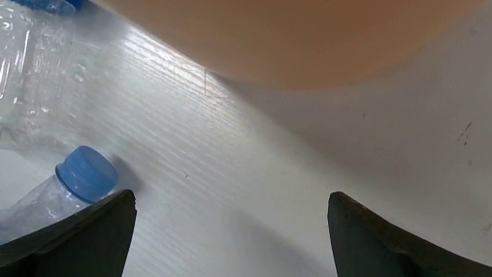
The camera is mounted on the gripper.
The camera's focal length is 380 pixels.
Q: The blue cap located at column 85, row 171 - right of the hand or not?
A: no
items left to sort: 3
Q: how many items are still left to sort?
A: 3 items
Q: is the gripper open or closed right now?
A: it's open
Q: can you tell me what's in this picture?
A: two black gripper fingers over a scuffed pale surface, with clear plastic bottles at the left and a big smooth tan-orange object across the top.
